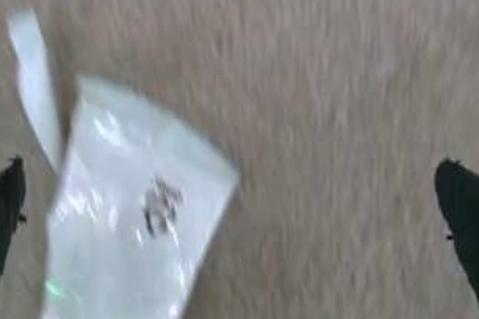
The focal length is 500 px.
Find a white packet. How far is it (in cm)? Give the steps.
Pixel: (147, 187)
Edges: (48, 221), (195, 275)
Apparent size = √((195 - 48)² + (275 - 221)²) = 157 px
True size ≈ 5.5 cm
Depth = focal length · true size / apparent size = 500 · 5.5 / 157 = 17.5 cm
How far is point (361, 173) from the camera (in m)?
0.18
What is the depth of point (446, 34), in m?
0.18
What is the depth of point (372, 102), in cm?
18.5
